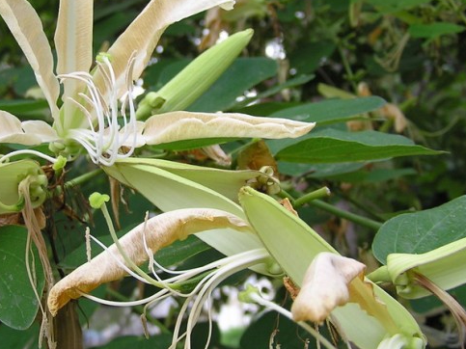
[request] How far back from the lens is the green leaf located at (345, 147) in mm?
[reply] Approximately 346 mm.
